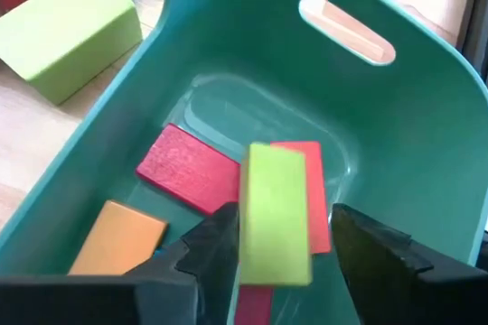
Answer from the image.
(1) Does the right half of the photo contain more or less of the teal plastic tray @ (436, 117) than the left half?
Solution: more
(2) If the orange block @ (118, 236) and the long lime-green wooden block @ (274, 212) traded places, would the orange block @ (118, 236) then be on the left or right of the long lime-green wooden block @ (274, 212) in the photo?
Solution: right
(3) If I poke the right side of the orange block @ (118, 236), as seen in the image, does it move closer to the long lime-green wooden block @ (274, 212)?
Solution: no
